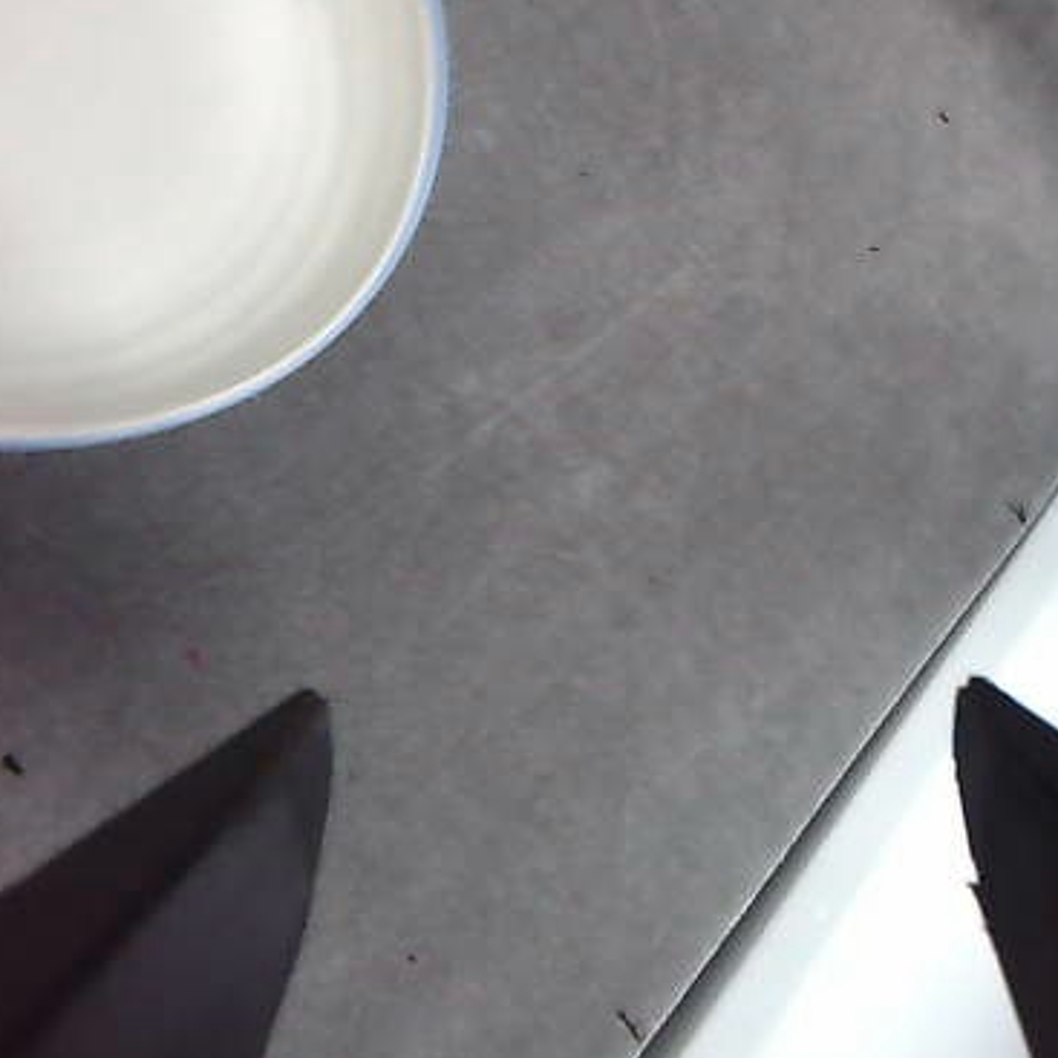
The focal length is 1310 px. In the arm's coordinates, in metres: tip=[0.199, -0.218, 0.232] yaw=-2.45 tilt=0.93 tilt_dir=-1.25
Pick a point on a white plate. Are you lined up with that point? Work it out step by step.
White plate: at (79, 53)
Where the gripper would land if it went straight down: (244, 945)
Gap right in the picture ~ -0.071 m
Gap up in the picture ~ 0.163 m
Picture right, in the arm's axes = (cos(yaw), sin(yaw)) = (cos(-2.45), sin(-2.45)) = (-0.770, -0.638)
Picture up, in the arm's axes = (-sin(yaw), cos(yaw)) = (0.638, -0.770)
Move = gap right * picture right + gap up * picture up = -0.071 * (-0.770, -0.638) + 0.163 * (0.638, -0.770) = (0.159, -0.080) m
Goal = tip + move = (0.199, -0.218) + (0.159, -0.080) = (0.358, -0.298) m
Distance to move = sqrt(0.159**2 + (-0.080)**2) = 0.178 m
Lined up (within 0.02 m)? 0.178 >= 0.02, so no
